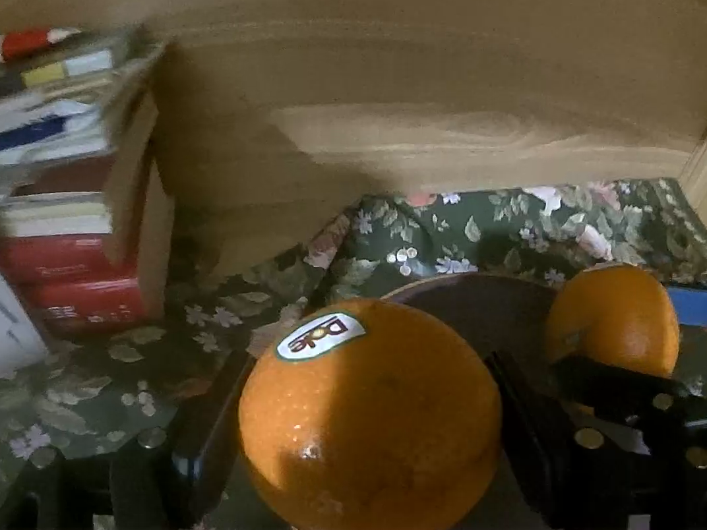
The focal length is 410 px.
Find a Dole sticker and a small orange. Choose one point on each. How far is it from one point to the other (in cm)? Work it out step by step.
Dole sticker: at (311, 339), depth ~ 8.9 cm
Small orange: at (615, 316), depth ~ 12.7 cm
Gap across the image ~ 10.2 cm
Depth gap = 12.7 - 8.9 = 3.8 cm
Straight-line distance = sqrt(gap across the image**2 + depth gap**2) = sqrt(10.2**2 + 3.8**2) = 10.9 cm
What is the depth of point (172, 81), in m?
0.19
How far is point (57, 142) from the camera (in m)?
0.10
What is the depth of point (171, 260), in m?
0.23
